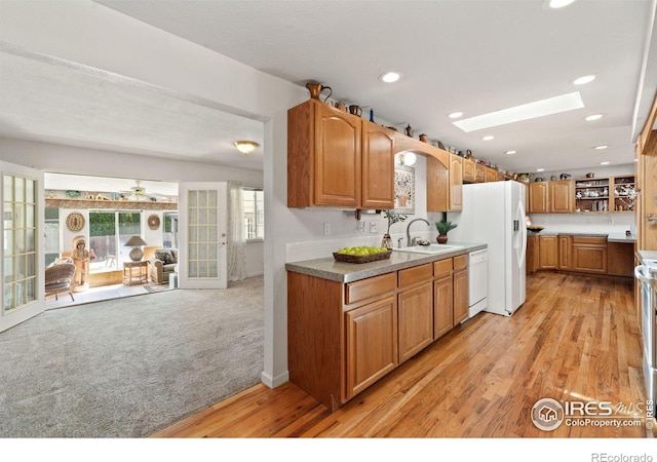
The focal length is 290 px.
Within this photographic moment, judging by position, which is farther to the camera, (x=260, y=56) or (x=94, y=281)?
(x=94, y=281)

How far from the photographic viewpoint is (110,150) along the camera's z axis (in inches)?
181

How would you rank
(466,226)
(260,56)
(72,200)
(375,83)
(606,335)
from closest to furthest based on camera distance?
(260,56) → (375,83) → (606,335) → (466,226) → (72,200)

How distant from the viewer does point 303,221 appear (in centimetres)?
243

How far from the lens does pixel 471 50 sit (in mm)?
1939

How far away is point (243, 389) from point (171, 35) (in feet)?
7.89

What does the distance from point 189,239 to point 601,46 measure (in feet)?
19.5

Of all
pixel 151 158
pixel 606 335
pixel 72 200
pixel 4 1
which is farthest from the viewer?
pixel 72 200

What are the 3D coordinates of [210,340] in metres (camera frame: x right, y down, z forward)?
(-1.24, 1.15, 3.05)

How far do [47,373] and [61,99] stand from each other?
2.47 m

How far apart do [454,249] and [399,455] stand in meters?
2.14

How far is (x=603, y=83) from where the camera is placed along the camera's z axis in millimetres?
2406

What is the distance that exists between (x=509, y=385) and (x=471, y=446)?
869 mm

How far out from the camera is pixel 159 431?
1711 mm

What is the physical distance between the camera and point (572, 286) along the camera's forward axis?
5.17m

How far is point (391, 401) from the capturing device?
1.96m

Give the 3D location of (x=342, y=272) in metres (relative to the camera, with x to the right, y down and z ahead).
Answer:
(0.09, 0.27, 1.86)

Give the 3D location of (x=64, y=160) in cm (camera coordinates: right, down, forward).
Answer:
(-389, -103, 426)

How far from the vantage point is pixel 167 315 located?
3906 mm

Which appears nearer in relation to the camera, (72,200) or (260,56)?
(260,56)

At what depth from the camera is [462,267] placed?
3.23 metres

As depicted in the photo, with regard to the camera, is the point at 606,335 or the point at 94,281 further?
the point at 94,281

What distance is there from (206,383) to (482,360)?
230 centimetres
